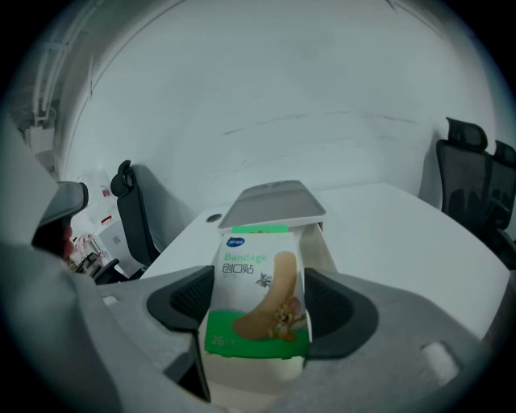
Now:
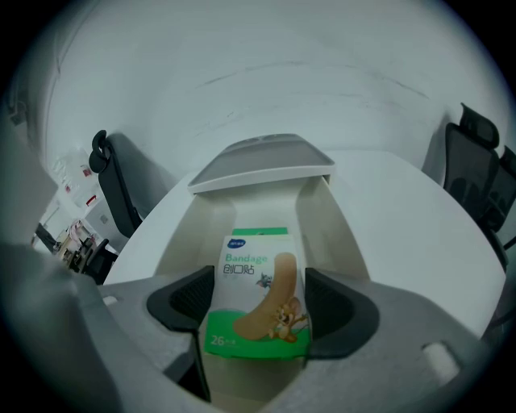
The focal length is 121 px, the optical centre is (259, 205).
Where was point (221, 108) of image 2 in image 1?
[236, 156]
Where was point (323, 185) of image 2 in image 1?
[318, 230]
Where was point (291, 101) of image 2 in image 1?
[294, 150]
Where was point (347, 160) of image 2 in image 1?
[345, 198]
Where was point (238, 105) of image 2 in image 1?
[250, 154]
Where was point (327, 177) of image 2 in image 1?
[321, 223]
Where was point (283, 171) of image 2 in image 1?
[289, 221]
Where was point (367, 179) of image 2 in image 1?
[361, 214]
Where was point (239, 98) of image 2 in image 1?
[251, 148]
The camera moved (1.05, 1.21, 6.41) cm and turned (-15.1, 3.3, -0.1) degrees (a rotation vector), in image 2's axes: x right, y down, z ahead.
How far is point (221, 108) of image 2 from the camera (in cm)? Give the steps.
Match in image 1: (236, 156)
Lens distortion: too large to triangulate
Depth ~ 34.9 cm
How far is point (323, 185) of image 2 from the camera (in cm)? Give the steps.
Match in image 1: (318, 230)
Lens distortion: too large to triangulate
Depth ~ 12.9 cm
